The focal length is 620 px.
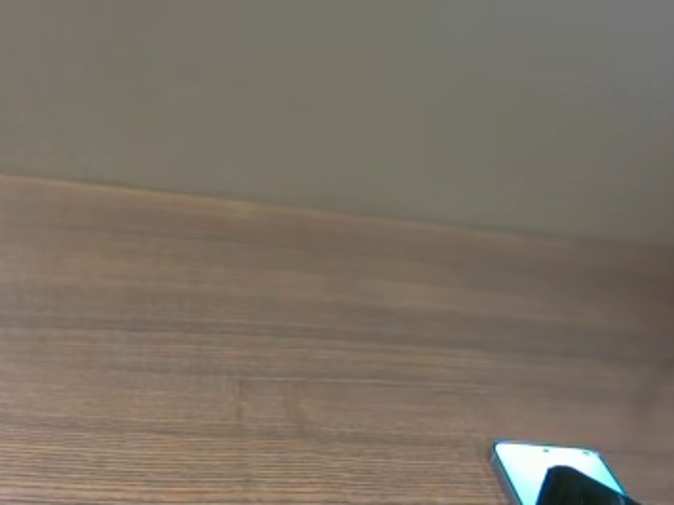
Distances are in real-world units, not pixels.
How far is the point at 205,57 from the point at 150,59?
0.163 feet

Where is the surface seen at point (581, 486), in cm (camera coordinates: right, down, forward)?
(3.4, 3.3, 9.0)

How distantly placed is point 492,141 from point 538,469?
38.7cm

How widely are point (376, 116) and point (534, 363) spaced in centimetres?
28.1

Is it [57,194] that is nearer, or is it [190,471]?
[190,471]

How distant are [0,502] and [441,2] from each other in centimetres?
53.2

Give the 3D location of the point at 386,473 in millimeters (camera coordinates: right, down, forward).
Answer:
(26, 122, 343)

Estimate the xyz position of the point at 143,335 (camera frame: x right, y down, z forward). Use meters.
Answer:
(-0.129, 0.055, 0.396)

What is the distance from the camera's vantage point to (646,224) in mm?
771

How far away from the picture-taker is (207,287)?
468mm

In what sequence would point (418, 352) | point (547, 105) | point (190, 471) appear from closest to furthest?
point (190, 471) < point (418, 352) < point (547, 105)

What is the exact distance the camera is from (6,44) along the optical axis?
507mm

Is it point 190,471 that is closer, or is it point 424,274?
point 190,471

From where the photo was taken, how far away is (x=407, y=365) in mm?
440

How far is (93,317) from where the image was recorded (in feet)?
1.31

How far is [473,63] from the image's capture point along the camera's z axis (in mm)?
622

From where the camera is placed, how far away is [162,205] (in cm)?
57.7

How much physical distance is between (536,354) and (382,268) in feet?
0.48

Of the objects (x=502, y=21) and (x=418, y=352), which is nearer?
(x=418, y=352)

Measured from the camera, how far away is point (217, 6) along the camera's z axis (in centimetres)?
53.8

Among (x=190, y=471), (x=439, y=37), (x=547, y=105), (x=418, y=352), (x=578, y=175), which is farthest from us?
(x=578, y=175)

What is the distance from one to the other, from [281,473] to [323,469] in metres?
0.02

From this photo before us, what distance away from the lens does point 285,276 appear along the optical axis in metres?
0.51
